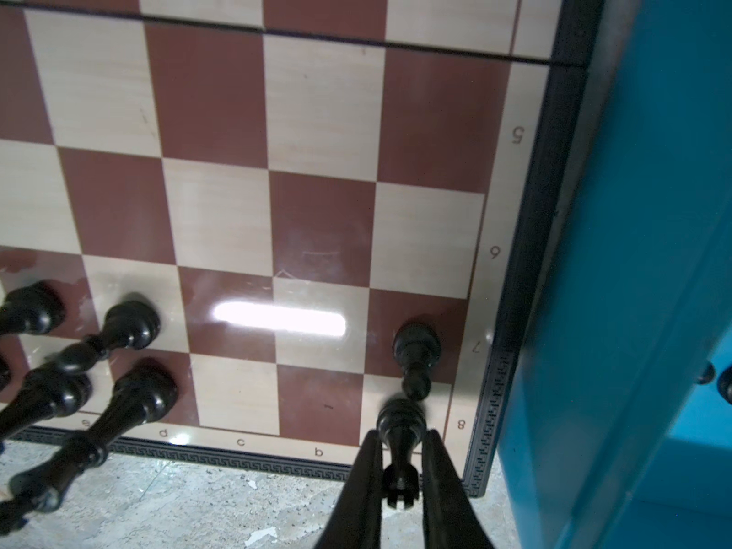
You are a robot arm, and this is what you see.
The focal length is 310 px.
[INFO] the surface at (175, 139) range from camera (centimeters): 9.3
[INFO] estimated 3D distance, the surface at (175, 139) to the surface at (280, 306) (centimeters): 5.3
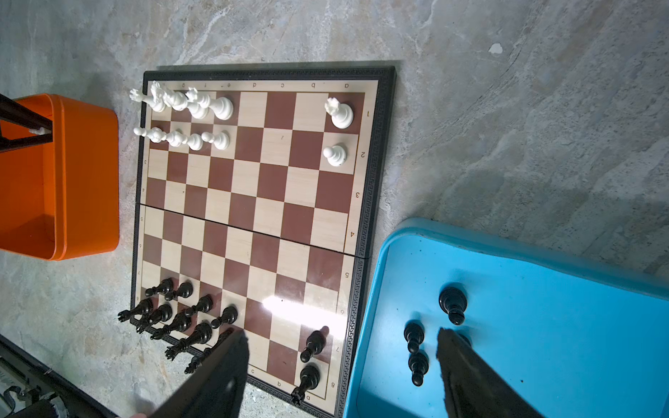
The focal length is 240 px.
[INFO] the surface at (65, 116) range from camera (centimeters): 28.4
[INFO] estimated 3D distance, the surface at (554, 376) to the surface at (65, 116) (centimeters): 51.7
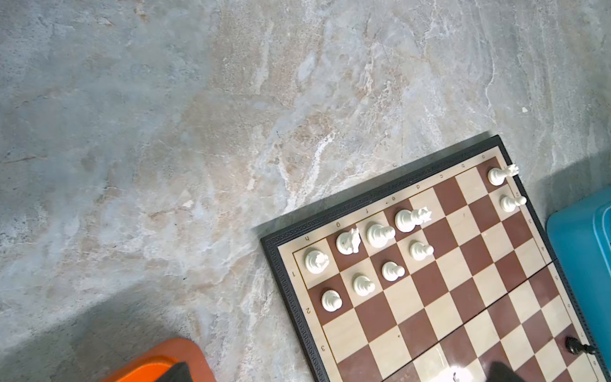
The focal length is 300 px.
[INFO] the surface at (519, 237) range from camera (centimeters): 30.7
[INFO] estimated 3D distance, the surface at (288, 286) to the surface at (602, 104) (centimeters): 50.0
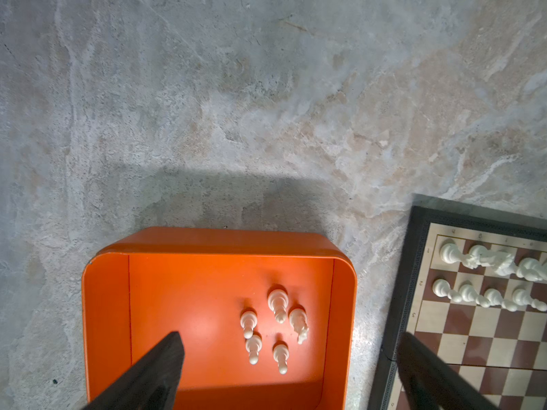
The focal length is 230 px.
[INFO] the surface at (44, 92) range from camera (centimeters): 19.3
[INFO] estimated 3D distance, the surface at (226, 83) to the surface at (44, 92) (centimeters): 13.6
